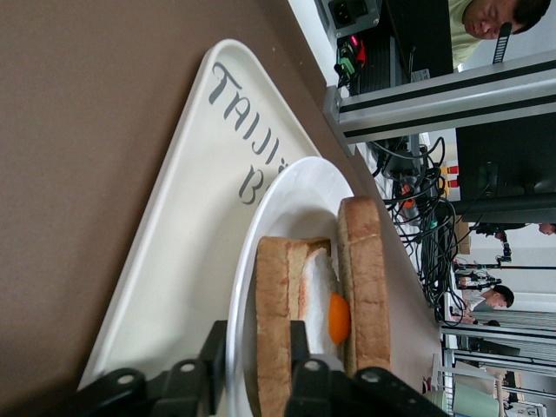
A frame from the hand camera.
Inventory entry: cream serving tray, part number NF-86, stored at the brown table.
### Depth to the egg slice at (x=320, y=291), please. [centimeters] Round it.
21 centimeters

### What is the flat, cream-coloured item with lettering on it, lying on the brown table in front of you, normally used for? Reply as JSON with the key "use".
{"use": "carrying or serving food and dishes"}

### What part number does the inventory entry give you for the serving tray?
NF-86

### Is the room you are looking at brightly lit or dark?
Brightly lit

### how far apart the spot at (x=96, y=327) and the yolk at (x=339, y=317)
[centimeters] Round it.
14 centimeters

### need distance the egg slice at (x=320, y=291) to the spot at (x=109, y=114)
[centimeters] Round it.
15 centimeters

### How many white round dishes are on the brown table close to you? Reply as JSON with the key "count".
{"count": 1}

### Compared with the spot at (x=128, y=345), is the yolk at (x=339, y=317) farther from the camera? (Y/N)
Y

